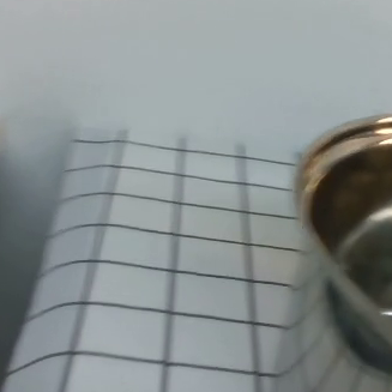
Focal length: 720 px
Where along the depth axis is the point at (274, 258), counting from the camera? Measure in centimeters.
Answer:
49.3
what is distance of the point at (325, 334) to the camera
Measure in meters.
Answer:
0.288
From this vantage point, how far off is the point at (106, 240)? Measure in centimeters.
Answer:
48.7
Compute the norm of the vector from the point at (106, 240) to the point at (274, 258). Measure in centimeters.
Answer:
11.5
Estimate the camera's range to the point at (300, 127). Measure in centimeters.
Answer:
62.7
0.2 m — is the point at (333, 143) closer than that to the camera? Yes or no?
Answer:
no
